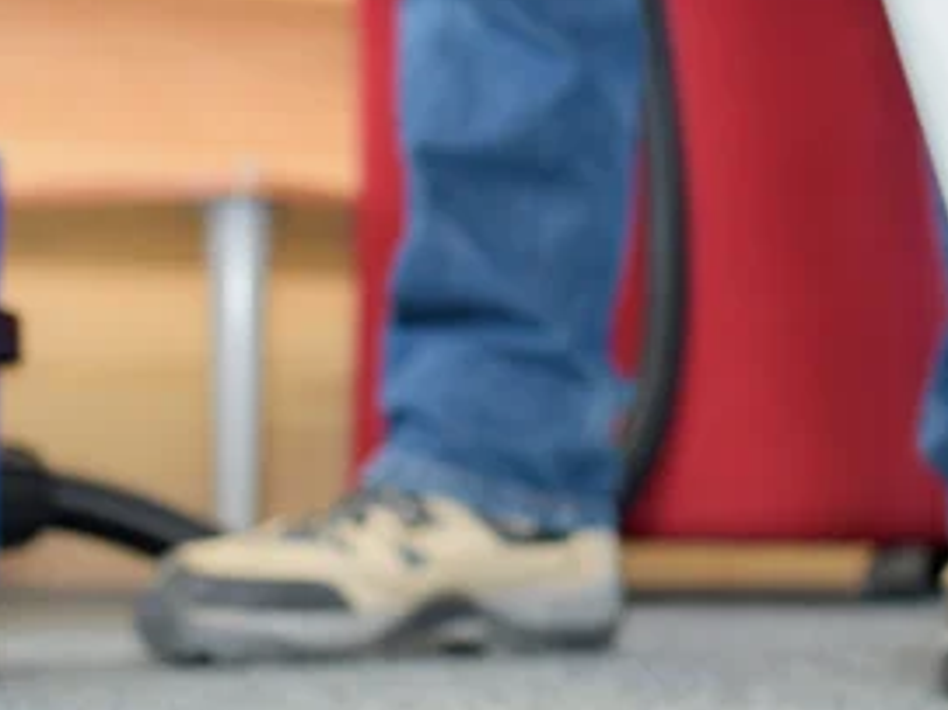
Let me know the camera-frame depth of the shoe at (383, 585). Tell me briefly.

Around 160 cm.

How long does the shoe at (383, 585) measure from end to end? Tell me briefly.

About 28 cm.

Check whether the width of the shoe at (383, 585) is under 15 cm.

yes

